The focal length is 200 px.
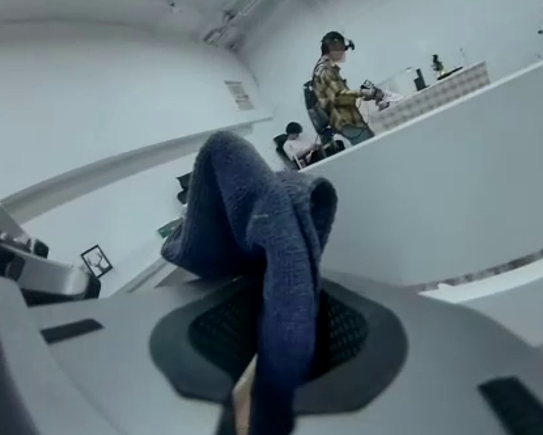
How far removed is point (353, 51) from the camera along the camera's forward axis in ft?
6.96

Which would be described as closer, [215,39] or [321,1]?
[321,1]

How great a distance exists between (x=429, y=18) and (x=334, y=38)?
2.03 metres

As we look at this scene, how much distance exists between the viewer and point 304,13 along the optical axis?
81.47 inches

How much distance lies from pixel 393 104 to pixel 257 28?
302.8 cm

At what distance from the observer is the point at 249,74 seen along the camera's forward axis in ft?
9.87

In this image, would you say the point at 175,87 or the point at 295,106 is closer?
the point at 175,87

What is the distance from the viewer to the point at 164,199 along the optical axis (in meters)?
1.72

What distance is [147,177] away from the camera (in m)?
1.64

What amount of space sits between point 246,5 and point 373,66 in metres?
2.11

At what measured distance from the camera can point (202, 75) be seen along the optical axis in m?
2.18

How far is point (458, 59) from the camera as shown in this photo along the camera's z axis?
1.48m

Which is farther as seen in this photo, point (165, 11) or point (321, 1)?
point (321, 1)

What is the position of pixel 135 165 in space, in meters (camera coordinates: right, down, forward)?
(-1.221, -0.406, 1.566)

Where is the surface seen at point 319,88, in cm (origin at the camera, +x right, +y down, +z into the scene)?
(37.2, -99.6, 130.5)

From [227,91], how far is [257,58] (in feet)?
3.54

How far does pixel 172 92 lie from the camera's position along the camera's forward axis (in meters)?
1.80
